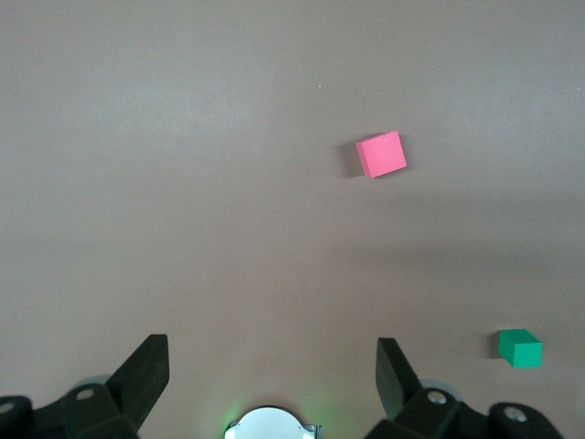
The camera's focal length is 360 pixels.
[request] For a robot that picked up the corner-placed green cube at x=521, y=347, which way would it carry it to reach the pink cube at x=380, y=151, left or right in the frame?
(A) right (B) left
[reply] (B)
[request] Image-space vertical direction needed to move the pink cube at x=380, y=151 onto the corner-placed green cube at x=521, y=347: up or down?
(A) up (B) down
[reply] (B)
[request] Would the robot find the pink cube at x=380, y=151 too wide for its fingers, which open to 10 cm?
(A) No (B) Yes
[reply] (A)
